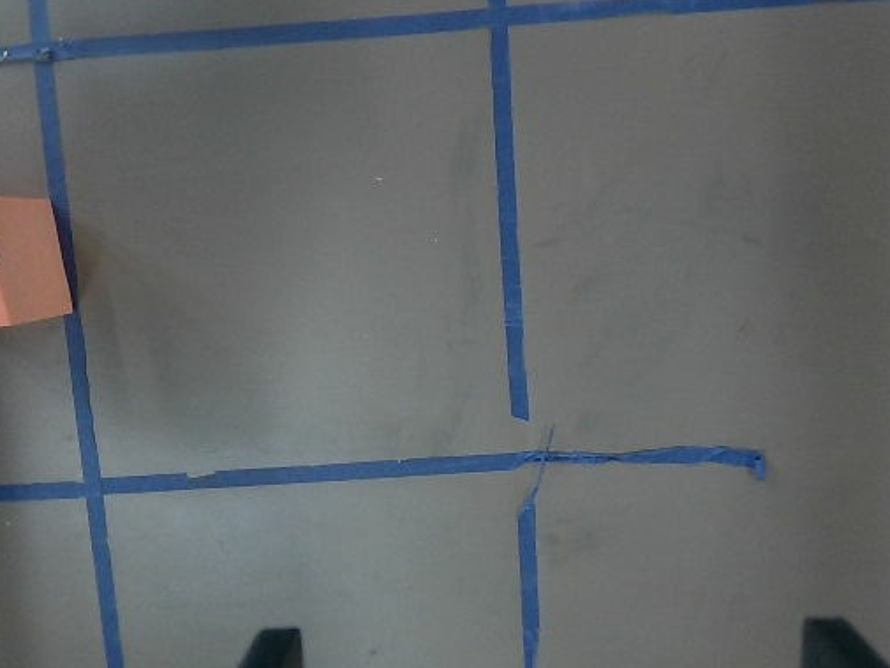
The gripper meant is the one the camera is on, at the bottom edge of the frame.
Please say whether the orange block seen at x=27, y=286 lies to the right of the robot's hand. No.
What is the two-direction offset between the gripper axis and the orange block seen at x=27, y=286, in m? Left 0.247 m / up 0.061 m.
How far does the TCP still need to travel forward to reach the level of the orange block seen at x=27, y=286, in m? 0.259 m.
